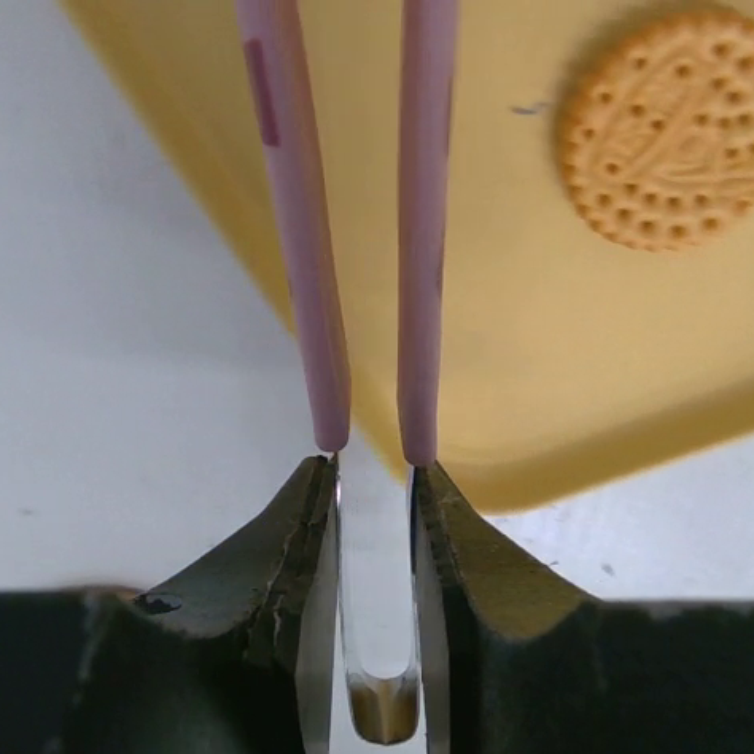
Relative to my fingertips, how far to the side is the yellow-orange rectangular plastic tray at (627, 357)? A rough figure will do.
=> 7cm to the right
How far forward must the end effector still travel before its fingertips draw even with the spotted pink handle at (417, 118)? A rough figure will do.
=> 6cm
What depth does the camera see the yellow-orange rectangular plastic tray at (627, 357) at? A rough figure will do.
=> 18cm
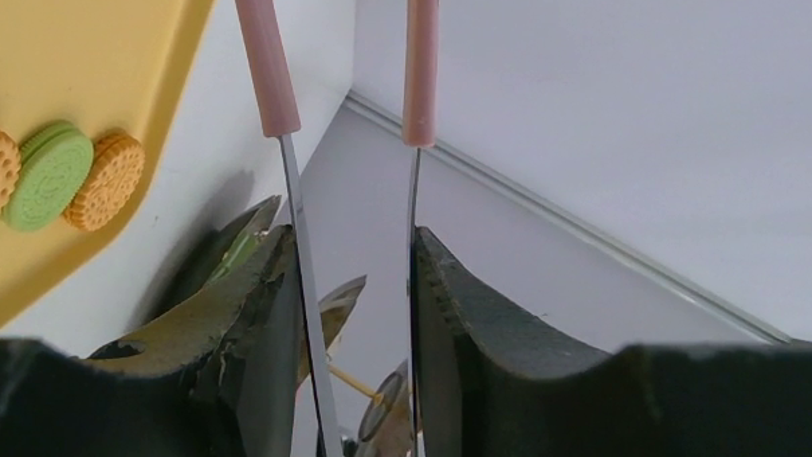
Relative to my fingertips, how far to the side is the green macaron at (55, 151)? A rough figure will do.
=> 11cm to the left
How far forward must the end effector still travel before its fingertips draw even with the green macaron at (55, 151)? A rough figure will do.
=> 6cm
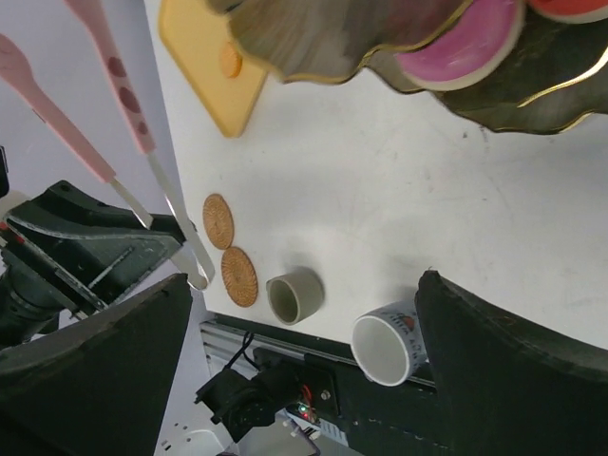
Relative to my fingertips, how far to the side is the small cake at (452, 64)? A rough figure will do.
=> 8cm to the right
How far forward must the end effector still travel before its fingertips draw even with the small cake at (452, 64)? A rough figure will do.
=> 12cm
